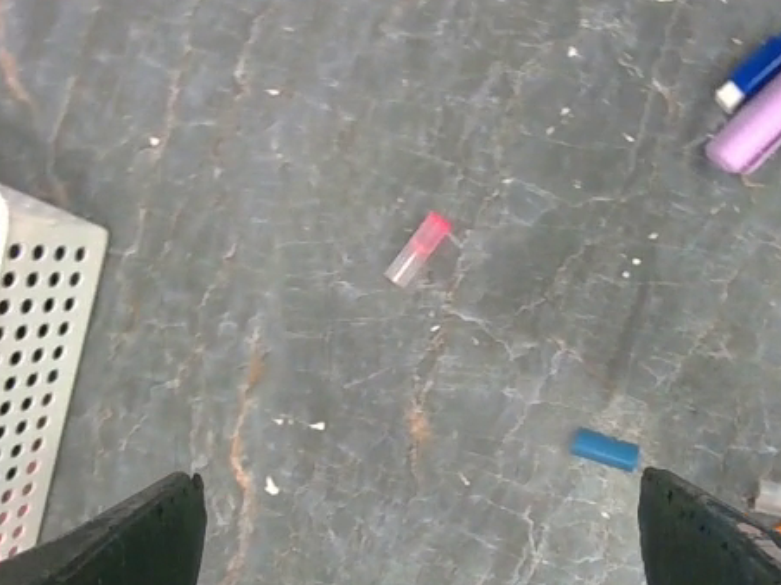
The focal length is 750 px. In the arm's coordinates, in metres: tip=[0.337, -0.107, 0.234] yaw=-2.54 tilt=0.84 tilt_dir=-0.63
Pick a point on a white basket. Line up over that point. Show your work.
White basket: at (19, 371)
Going straight down, the gripper lands at: (586, 381)
Error right in the image ≈ -0.295 m
Error up in the image ≈ 0.005 m
Image right, in the arm's axes = (cos(yaw), sin(yaw)) = (cos(-2.54), sin(-2.54)) = (-0.824, -0.566)
Image up, in the arm's axes = (-sin(yaw), cos(yaw)) = (0.566, -0.824)
Move = error right × image right + error up × image up = -0.295 × (-0.824, -0.566) + 0.005 × (0.566, -0.824) = (0.246, 0.163) m
Target = tip + move = (0.337, -0.107) + (0.246, 0.163) = (0.583, 0.056) m
Distance to move = √(0.246² + 0.163²) = 0.295 m
Already lined up (within 0.02 m)? 0.295 ≥ 0.02, so no
